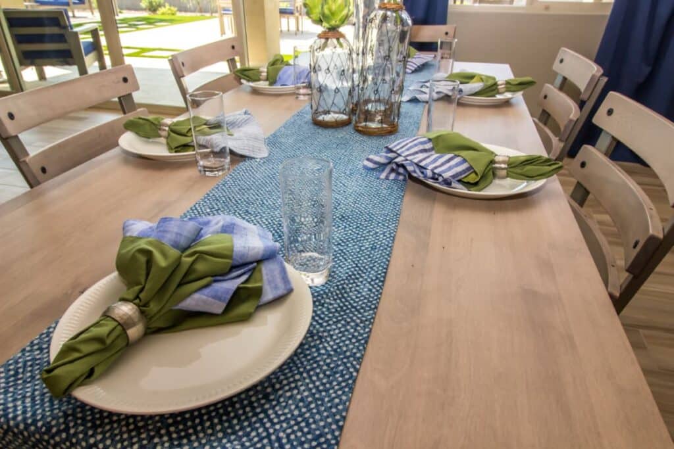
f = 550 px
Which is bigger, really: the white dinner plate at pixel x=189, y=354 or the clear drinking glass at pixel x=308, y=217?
The white dinner plate.
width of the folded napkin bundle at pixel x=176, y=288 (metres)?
0.134 m.
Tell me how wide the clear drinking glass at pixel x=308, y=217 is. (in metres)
0.060 m.
